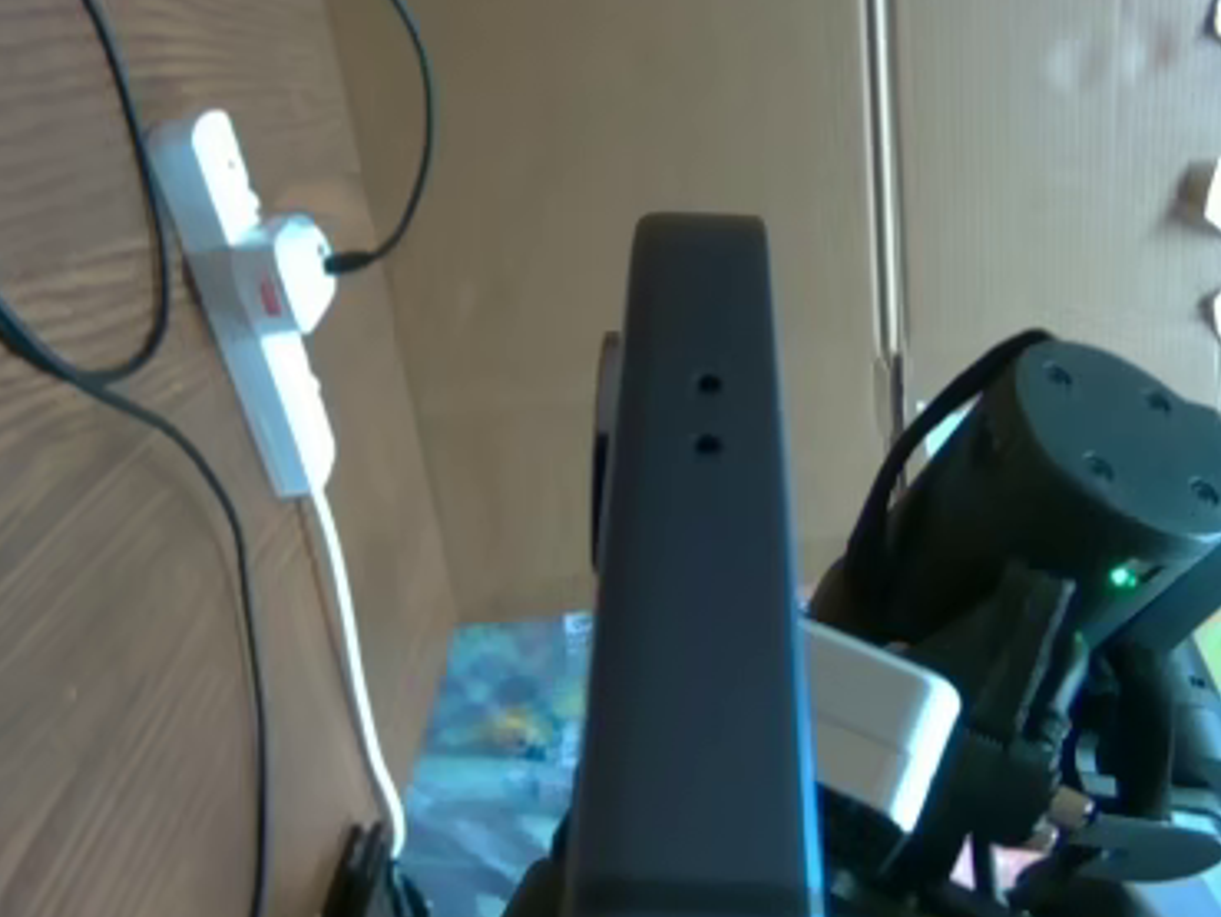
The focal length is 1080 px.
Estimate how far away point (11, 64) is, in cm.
39.6
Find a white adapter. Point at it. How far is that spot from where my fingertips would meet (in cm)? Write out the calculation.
Where the fingertips would meet: pixel (597, 912), depth ≈ 9.5 cm
White adapter: pixel (256, 259), depth ≈ 52.2 cm
Ahead = object depth - fingertip depth = 52.2 - 9.5 = 42.7 cm
Right of the fingertips ≈ -17.0 cm
Down from the fingertips ≈ -16.6 cm
Total distance = √(ahead² + right² + down²) = √(42.7² + (-17.0)² + (-16.6)²) = 48.9 cm
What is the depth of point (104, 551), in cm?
42.1
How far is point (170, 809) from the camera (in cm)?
44.6
